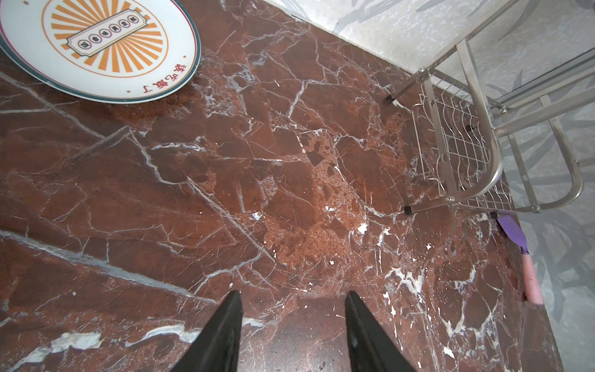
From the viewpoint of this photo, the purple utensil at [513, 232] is 510mm away.
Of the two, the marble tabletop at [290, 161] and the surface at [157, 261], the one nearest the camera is the surface at [157, 261].
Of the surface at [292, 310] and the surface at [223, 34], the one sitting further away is the surface at [223, 34].
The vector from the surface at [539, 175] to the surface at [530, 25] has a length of 373mm.
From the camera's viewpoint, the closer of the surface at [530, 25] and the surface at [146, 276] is the surface at [146, 276].
